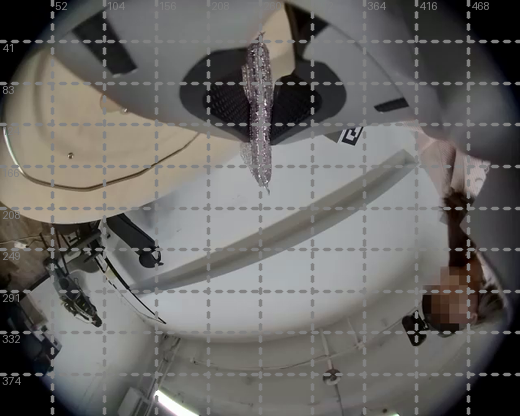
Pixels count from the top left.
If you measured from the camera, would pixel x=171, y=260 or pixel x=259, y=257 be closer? Pixel x=259, y=257 is nearer.
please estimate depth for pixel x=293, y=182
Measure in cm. I'd say 86.7 cm.
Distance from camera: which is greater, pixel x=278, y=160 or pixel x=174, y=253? Pixel x=174, y=253, I'd say.
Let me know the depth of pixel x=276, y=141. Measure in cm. About 9.6 cm from the camera.
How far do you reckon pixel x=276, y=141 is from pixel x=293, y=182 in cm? About 81.2 cm.
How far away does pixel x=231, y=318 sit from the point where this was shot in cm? Pixel x=231, y=318 sits about 122.0 cm away.
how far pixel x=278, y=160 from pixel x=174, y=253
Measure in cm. 137.8 cm
